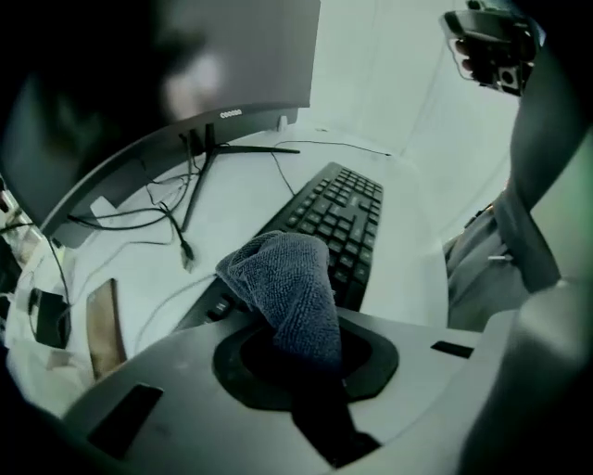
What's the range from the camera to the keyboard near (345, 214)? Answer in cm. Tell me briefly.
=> Roughly 19.1 centimetres from the viewpoint.
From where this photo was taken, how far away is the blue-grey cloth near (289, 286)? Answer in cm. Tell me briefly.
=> Around 7.2 centimetres.
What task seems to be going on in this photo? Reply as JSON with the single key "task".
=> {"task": "wiping or tidying a computer desk with a cloth"}
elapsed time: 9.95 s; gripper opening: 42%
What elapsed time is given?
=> 9.95 s
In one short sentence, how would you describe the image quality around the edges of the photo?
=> The corners are dark and the view looks warped, as if through a wide-angle lens.
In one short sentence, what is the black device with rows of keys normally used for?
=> It is used for typing text and commands into a computer.
